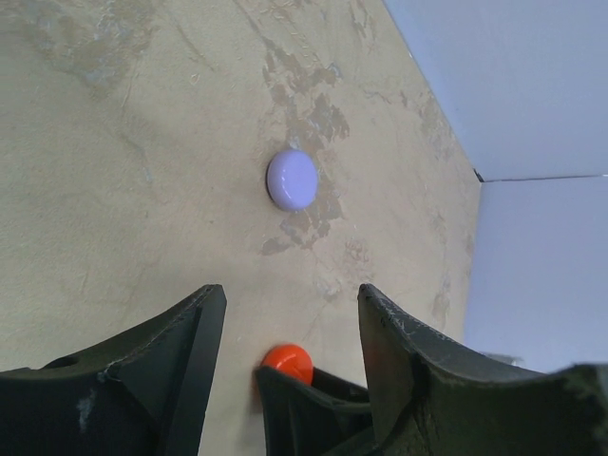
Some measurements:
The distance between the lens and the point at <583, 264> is 67 centimeters.
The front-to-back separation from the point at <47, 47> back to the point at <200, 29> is 7 centimeters.
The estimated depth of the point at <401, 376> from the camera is 8 centimeters.
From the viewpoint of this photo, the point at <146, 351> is 8 centimeters away.
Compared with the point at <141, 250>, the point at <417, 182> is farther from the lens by 31 centimeters.
